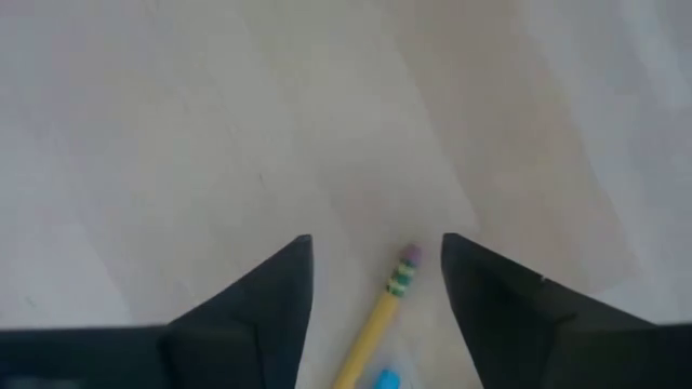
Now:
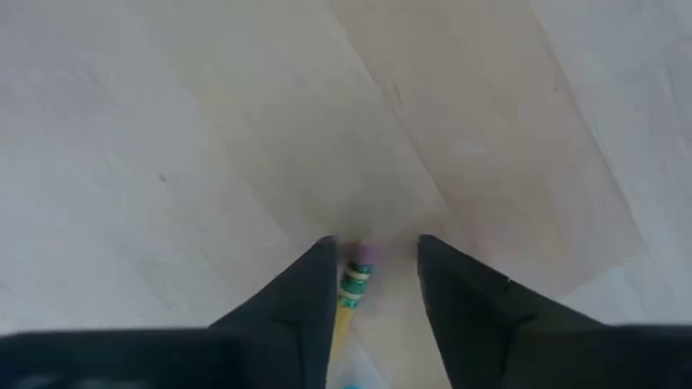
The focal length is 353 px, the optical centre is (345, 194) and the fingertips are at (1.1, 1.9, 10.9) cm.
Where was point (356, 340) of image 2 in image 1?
[396, 329]
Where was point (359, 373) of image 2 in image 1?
[395, 359]
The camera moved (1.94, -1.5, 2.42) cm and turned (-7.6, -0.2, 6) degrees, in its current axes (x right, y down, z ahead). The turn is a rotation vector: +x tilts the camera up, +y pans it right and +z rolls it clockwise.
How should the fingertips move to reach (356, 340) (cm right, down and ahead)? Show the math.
Same point in image 1: (396, 329)
Lens distortion: small
Without the rotation = (396, 329) rotated by (7.6, 0.2, -6) degrees = (406, 272)
Parallax in y = 272 - 340 = -68 px
Pixels from centre = 272 - 194 = 78 px
Depth = (focal length * move down - pixels from centre * move ahead) / parallax = (353 * (-1.5) - 78 * 2.42) / (-68) = (-529.5 - 188.76) / (-68) = -718.26 / (-68) = 10.6 cm
Right of the camera = (x - centre x) * depth / focal length = (356 - 345) * 10.6 / 353 = 0.3 cm
Down from the camera = (y - centre y) * depth / focal length = (340 - 194) * 10.6 / 353 = 4.4 cm
Offset = (right, down, depth) - fingertips = (0.3, 4.4, 10.6) - (1.1, 1.9, 10.9) = (-0.8, 2.5, -0.3) cm
Between the fingers? no
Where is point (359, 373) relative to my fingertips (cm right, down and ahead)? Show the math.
Same point in image 1: (395, 359)
Lens distortion: small
Without the rotation = (395, 359) rotated by (7.6, 0.2, -6) degrees = (408, 299)
Parallax in y = 299 - 373 = -74 px
Pixels from centre = 299 - 194 = 105 px
Depth = (focal length * move down - pixels from centre * move ahead) / parallax = (353 * (-1.5) - 105 * 2.42) / (-74) = (-529.5 - 254.1) / (-74) = -783.6 / (-74) = 10.6 cm
Right of the camera = (x - centre x) * depth / focal length = (359 - 345) * 10.6 / 353 = 0.4 cm
Down from the camera = (y - centre y) * depth / focal length = (373 - 194) * 10.6 / 353 = 5.4 cm
Offset = (right, down, depth) - fingertips = (0.4, 5.4, 10.6) - (1.1, 1.9, 10.9) = (-0.7, 3.5, -0.3) cm
Between the fingers? no
